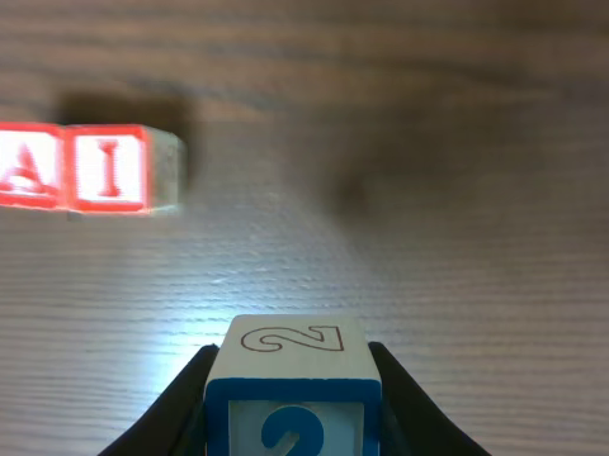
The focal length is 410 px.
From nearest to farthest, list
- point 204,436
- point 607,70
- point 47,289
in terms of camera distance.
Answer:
1. point 204,436
2. point 607,70
3. point 47,289

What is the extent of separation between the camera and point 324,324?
0.291ft

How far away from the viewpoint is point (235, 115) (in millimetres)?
163

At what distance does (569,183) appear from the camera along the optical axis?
15.5cm

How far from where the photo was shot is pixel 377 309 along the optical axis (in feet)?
0.54

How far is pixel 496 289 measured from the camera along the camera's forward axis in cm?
16.1

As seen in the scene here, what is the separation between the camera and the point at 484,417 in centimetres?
16.6

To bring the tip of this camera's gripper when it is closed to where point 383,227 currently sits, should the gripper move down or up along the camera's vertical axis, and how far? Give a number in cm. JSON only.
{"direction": "up", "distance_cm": 3.5}

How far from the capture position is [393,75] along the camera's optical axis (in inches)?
6.16

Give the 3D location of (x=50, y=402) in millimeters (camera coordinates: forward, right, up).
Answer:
(181, -116, -80)

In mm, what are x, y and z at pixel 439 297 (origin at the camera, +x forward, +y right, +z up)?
(163, 52, -27)

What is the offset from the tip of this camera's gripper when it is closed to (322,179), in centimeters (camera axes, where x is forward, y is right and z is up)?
(6.7, 1.2, 5.4)

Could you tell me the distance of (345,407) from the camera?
6.7 cm

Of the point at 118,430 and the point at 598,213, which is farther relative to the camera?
the point at 118,430

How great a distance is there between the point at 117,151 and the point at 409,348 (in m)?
0.13

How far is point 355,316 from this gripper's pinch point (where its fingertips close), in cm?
7.5

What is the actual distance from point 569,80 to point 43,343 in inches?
9.41

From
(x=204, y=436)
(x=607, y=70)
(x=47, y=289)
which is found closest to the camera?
(x=204, y=436)

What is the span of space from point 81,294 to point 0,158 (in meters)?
0.06

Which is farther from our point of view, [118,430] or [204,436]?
[118,430]

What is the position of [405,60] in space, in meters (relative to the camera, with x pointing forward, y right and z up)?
(0.156, 0.038, 0.063)

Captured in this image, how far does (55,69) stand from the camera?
0.17 m

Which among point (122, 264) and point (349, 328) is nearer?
point (349, 328)

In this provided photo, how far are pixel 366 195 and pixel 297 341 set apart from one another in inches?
3.61

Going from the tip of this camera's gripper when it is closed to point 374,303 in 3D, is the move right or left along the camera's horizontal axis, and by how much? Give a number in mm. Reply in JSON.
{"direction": "right", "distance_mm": 32}

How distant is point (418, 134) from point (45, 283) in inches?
6.68

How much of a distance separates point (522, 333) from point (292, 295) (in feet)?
0.29
